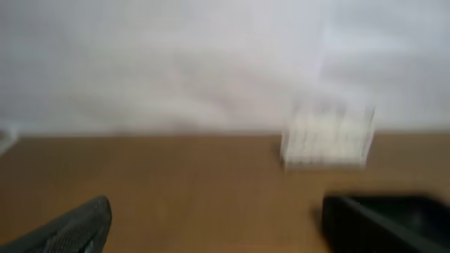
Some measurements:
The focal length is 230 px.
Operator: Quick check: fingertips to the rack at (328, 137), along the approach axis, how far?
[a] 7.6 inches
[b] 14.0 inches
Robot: [b] 14.0 inches
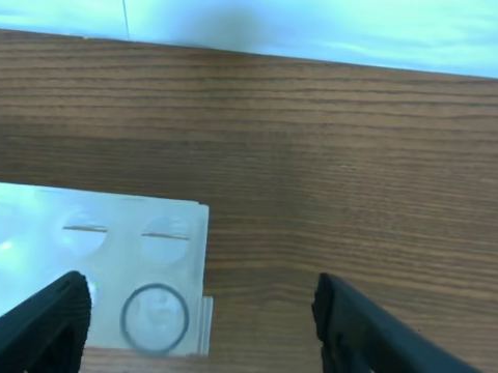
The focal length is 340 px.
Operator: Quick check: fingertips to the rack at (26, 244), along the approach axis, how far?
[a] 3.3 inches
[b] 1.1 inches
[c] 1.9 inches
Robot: [b] 1.1 inches
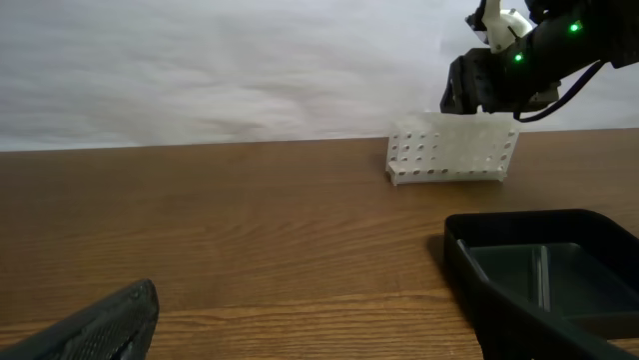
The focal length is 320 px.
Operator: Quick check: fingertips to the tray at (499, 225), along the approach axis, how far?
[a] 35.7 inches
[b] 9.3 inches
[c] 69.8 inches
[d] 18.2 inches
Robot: [b] 9.3 inches
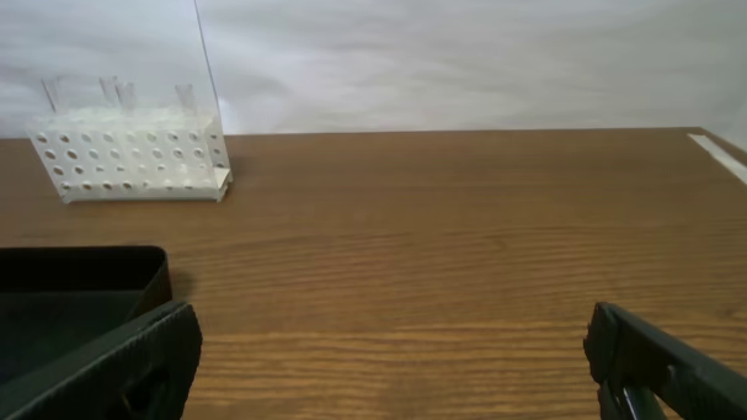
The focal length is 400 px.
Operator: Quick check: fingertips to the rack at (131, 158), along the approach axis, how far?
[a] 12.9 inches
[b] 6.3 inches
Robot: [a] 12.9 inches
